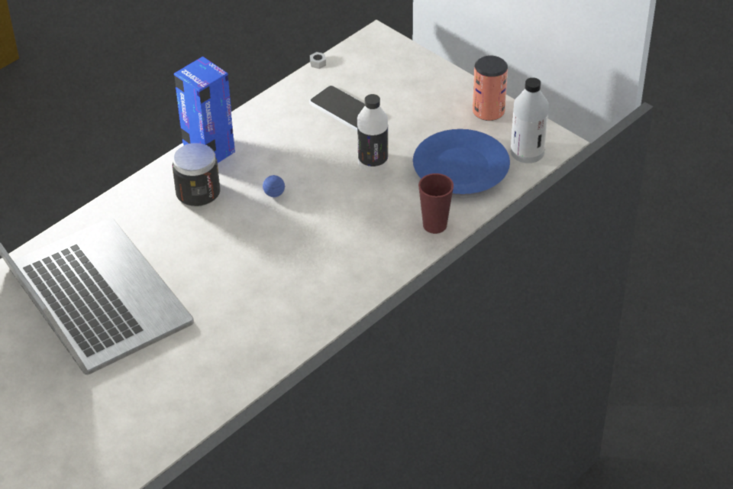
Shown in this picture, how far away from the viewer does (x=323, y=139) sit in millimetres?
3129

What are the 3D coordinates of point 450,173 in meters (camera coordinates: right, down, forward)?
(0.165, -0.138, 3.046)

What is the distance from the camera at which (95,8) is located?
5.01 meters

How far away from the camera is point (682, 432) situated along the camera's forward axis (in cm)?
377.1

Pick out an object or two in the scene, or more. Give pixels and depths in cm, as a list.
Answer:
- cup (435, 202): 286.5 cm
- plate (463, 159): 307.6 cm

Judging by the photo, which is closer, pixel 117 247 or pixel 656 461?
pixel 117 247

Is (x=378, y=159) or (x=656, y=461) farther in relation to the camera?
(x=656, y=461)

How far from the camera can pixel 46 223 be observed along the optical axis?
4309 mm

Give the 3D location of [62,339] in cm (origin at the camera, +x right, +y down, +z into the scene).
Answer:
(-50.7, 15.9, 260.6)

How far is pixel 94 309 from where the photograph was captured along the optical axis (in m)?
2.79

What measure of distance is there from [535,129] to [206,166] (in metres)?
0.64

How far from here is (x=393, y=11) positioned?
4.98 meters

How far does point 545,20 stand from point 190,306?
981 mm

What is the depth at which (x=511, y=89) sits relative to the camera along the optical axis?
3.41 metres

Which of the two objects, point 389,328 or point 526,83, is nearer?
point 389,328

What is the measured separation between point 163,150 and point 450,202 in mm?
1801

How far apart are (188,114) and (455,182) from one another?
534 mm

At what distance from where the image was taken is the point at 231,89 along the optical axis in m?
4.71
